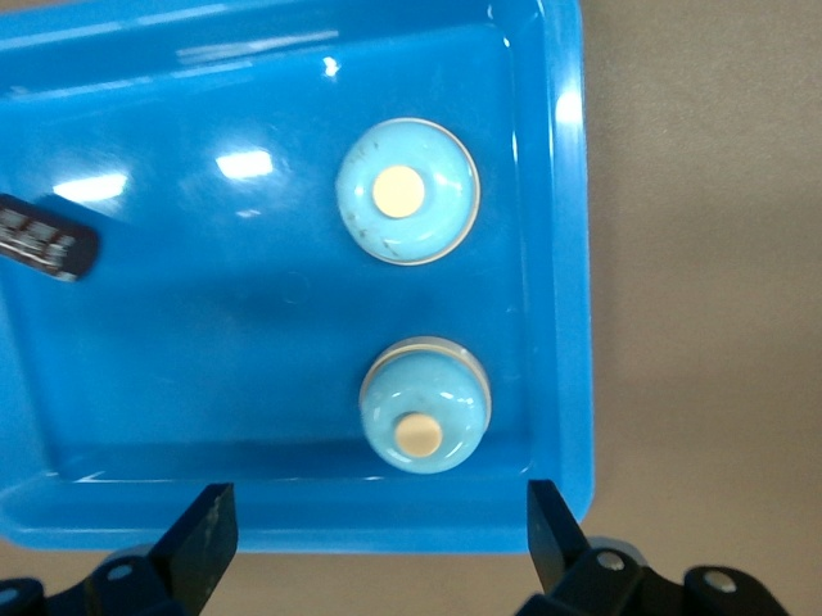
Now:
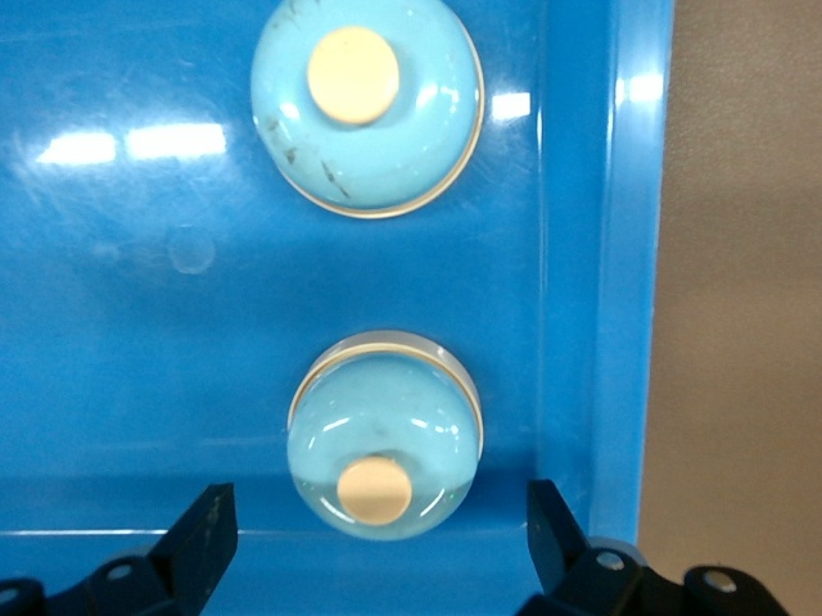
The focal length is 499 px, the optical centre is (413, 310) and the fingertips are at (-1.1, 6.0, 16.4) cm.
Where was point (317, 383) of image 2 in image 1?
[379, 371]
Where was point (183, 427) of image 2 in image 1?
[289, 406]
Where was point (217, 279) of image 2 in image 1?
[312, 304]
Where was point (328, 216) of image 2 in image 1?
[383, 262]
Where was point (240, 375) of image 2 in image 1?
[327, 369]
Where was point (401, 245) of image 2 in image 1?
[431, 279]
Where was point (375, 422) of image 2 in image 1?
[417, 394]
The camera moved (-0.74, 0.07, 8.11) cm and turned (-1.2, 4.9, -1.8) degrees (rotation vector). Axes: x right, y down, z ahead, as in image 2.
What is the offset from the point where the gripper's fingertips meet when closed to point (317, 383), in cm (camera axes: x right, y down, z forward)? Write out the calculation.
Same point in image 1: (379, 371)
Lens distortion: small
With the camera's turn undone = (379, 371) rotated by (1.2, -4.9, 1.8) degrees = (334, 359)
Shift in y = 359 - 383 = -24 px
Pixels from centre = 359 - 310 = 49 px
Depth = (focal length * move down - pixels from centre * move ahead) / shift = (499 * 0.07 - 49 * 8.11) / (-24) = (34.93 - 397.39) / (-24) = -362.46 / (-24) = 15.1 cm
Right of the camera = (x - centre x) * depth / focal length = (317 - 413) * 15.1 / 499 = -2.9 cm
Down from the camera = (y - centre y) * depth / focal length = (383 - 310) * 15.1 / 499 = 2.2 cm
From the fingertips = (right, down, depth) - fingertips = (-2.9, 2.2, 15.1) - (-1.1, 6.0, 16.4) = (-1.8, -3.8, -1.3) cm
Would the fingertips close on that exact spot? no
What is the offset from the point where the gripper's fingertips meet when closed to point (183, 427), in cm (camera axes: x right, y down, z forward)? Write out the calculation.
Same point in image 1: (289, 406)
Lens distortion: small
With the camera's turn undone = (289, 406) rotated by (1.2, -4.9, 1.8) degrees = (240, 393)
Shift in x = 240 - 183 = 57 px
Pixels from centre = 240 - 413 = -173 px
Depth = (focal length * move right - pixels from centre * move ahead) / shift = (499 * (-0.74) - (-173) * 8.11) / 57 = (-369.26 - (-1403.03)) / 57 = 1033.77 / 57 = 18.1 cm
Right of the camera: about -8.5 cm
Down from the camera: about 4.3 cm
From the fingertips = (right, down, depth) - fingertips = (-8.5, 4.3, 18.1) - (-1.1, 6.0, 16.4) = (-7.4, -1.7, 1.7) cm
Would the fingertips close on that exact spot? no
